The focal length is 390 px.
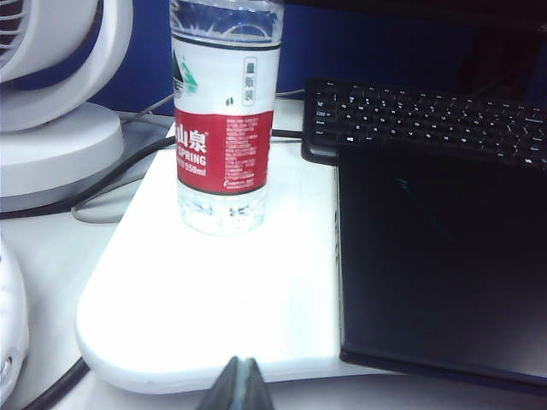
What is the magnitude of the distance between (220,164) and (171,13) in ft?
0.281

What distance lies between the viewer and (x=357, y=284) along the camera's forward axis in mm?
208

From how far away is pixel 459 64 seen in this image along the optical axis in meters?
0.547

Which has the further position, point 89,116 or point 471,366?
point 89,116

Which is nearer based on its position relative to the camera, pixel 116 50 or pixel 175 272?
pixel 175 272

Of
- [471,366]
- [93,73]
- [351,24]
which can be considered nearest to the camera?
[471,366]

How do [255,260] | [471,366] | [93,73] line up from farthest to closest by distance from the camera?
[93,73], [255,260], [471,366]

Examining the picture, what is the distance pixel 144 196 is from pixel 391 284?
0.191 m

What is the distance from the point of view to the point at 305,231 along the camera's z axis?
0.276 m

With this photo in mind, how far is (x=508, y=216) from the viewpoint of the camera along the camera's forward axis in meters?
0.284

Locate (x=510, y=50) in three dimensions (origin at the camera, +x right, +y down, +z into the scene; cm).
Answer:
(28.2, -19.0, 47.7)

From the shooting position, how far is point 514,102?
1.581 feet

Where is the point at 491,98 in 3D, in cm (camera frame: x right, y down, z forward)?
(26.3, -13.4, 48.5)

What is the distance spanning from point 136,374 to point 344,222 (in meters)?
0.149

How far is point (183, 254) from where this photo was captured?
23.9 centimetres

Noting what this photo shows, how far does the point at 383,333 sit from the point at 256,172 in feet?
0.407

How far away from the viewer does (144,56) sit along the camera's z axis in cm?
55.6

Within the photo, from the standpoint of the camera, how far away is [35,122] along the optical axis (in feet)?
1.196

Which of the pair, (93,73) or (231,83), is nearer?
(231,83)

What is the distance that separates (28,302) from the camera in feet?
0.882

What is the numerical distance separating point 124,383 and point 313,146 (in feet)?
0.890

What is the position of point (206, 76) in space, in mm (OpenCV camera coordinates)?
(-41, -71, 212)

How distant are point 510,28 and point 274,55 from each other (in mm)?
339
